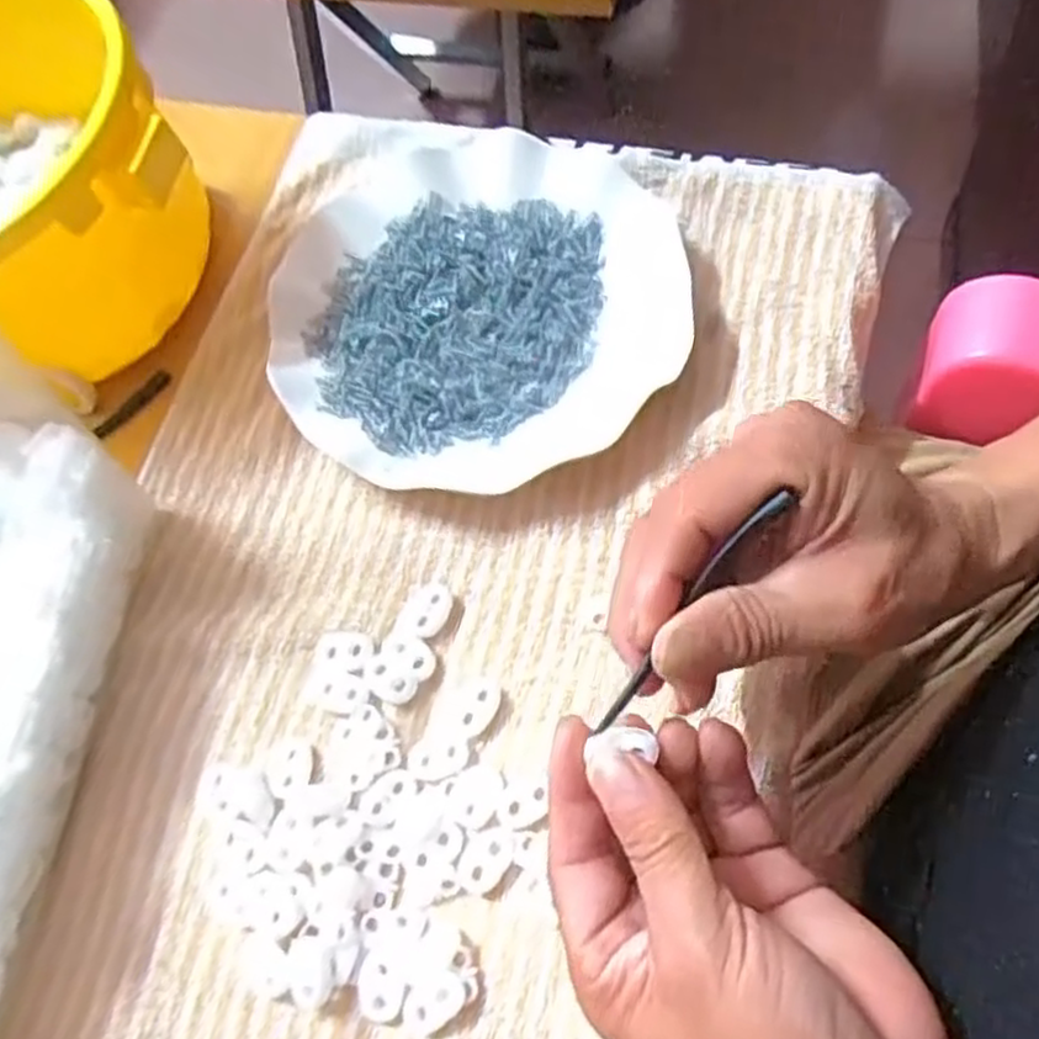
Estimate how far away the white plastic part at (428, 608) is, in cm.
34.9
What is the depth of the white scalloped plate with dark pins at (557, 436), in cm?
38.8
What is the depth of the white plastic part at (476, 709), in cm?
33.2
